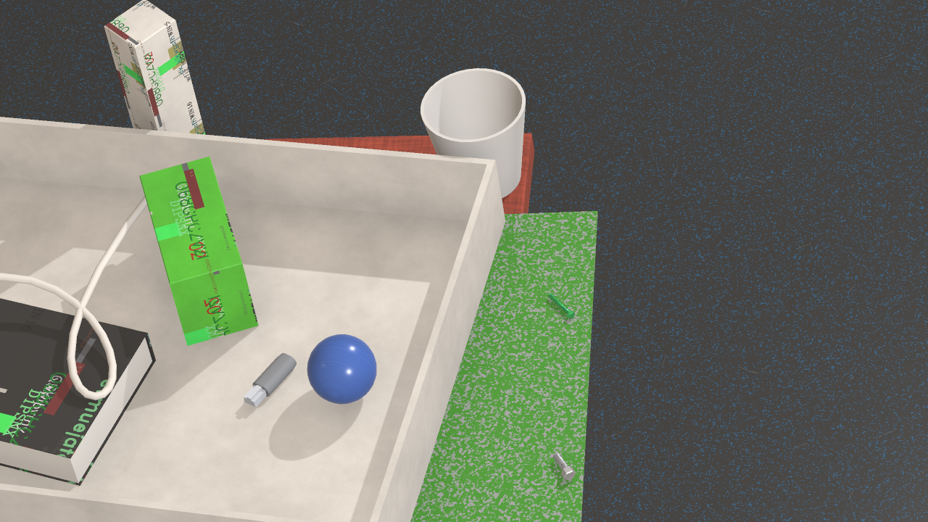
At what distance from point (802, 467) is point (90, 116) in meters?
1.084

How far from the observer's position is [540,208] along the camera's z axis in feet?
11.556

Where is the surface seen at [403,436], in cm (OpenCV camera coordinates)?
(-4.7, 13.5, 225.3)

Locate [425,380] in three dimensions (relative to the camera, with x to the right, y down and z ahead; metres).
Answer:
(-0.030, 0.094, 2.296)

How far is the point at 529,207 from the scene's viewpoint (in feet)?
11.566

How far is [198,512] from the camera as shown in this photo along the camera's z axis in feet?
7.302

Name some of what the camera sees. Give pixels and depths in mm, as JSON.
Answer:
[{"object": "ball", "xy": [341, 369], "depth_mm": 2338}, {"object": "bolt", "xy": [565, 468], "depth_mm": 2295}]

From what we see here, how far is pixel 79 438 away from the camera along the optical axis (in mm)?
2340

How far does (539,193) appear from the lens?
3.539 m

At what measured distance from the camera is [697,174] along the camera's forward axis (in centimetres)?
352.9

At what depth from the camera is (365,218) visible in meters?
2.521

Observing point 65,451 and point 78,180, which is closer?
point 65,451

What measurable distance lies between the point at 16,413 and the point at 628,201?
1.291 metres

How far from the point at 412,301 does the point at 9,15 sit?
1590 millimetres

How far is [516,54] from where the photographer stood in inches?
146.23

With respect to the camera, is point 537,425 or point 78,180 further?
point 78,180

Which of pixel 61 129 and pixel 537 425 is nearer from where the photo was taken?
pixel 537 425

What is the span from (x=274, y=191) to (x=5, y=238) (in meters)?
0.242
